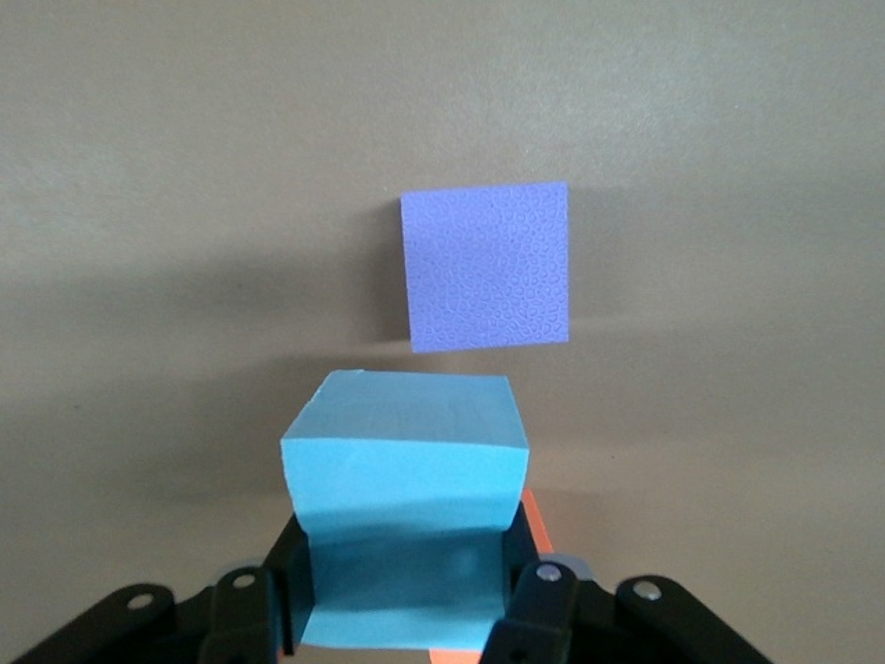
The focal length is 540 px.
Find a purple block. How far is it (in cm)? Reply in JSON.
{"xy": [487, 248], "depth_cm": 19.6}
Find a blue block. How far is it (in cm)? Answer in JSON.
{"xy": [404, 464], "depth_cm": 13.3}
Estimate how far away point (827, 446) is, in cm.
29.3
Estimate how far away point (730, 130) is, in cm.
24.8
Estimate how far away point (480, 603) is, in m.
0.142
